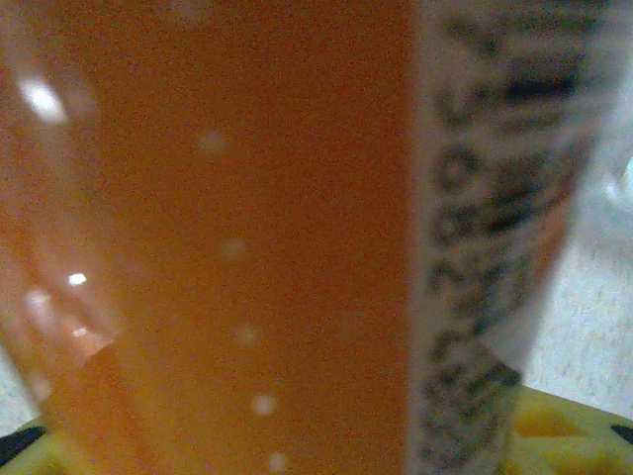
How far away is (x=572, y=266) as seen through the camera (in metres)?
0.240

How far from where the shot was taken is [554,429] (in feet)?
0.202

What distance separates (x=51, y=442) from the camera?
0.059 m

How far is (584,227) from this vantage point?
0.797 feet

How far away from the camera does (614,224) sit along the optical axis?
23.9cm

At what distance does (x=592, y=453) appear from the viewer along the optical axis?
0.182 feet

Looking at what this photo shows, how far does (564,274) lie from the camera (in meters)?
0.241

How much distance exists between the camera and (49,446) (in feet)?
0.190

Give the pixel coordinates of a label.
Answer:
[485,218]
